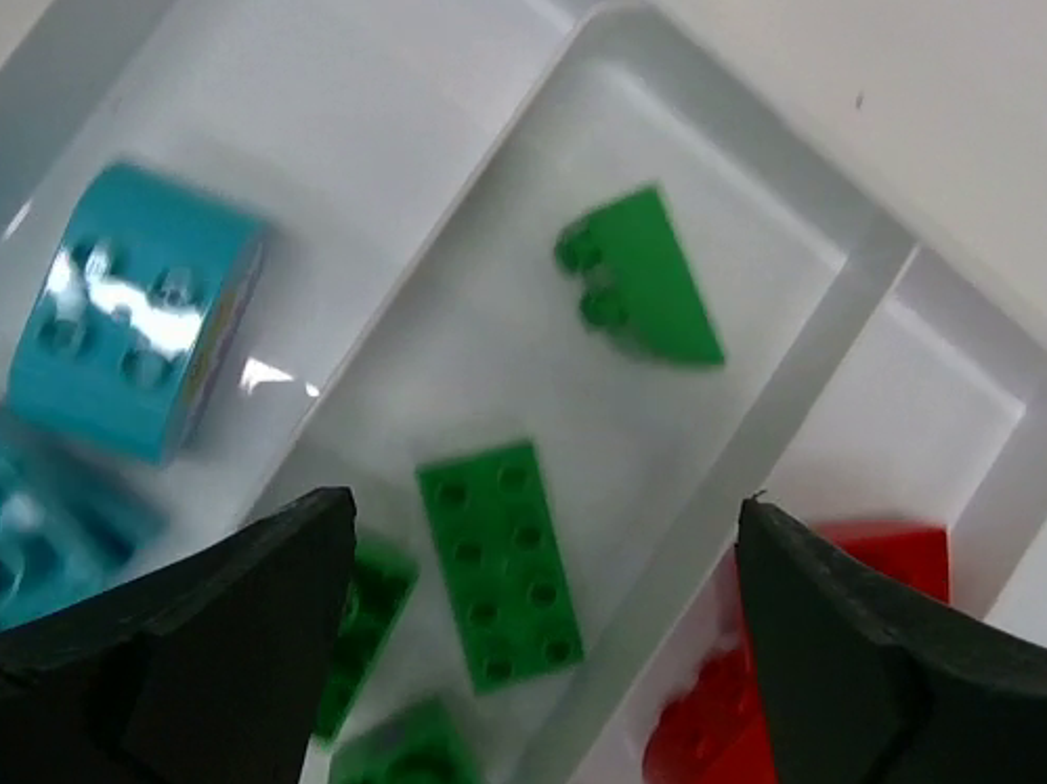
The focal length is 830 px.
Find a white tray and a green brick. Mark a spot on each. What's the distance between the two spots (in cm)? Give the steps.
White tray: pixel (416, 84), depth ≈ 20.9 cm
Green brick: pixel (485, 504), depth ≈ 21.1 cm
Gap across the image ≈ 10.9 cm
Depth gap = 21.1 − 20.9 = 0.2 cm
Total distance = √(gap across the image² + depth gap²) = √(10.9² + 0.2²) = 10.9 cm
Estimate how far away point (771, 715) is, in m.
0.122
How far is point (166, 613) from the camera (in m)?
0.089
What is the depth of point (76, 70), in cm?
18.1
